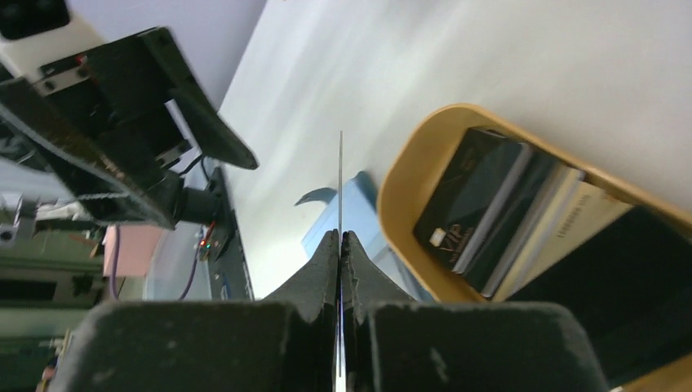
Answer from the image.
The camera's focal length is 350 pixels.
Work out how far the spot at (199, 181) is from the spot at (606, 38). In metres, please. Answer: About 0.753m, straight-line.
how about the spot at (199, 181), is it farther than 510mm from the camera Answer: Yes.
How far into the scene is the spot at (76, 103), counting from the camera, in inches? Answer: Approximately 9.6in.
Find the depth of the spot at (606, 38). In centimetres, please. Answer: That's 19.8cm.
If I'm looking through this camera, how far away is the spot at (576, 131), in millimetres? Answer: Approximately 200mm.
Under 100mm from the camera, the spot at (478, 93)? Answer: No.
